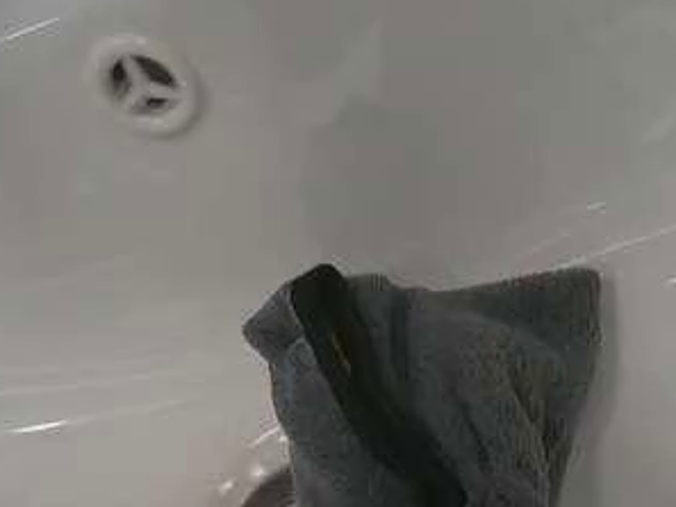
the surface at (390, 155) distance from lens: 234 millimetres
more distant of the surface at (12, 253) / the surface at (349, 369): the surface at (12, 253)
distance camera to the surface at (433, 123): 226 millimetres
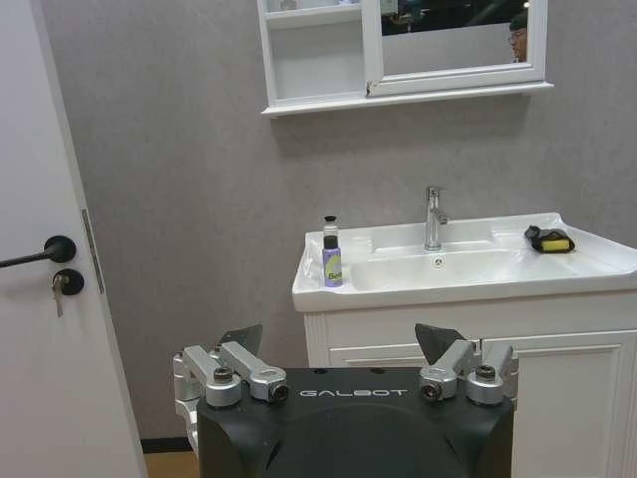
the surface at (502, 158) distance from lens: 1187 millimetres
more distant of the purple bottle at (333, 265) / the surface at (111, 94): the surface at (111, 94)
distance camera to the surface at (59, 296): 734 millimetres
